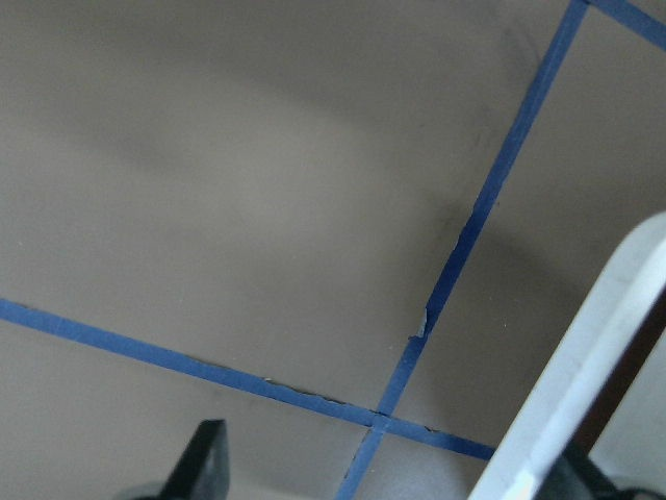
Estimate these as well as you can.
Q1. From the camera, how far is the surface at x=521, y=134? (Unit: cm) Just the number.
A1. 24.4

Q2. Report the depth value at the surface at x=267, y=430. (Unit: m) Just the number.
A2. 0.264

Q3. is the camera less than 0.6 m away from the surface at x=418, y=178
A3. yep

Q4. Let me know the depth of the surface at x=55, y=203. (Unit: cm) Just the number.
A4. 21.7

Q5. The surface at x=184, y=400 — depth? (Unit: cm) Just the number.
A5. 25.2

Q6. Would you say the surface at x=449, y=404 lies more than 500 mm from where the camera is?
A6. nope

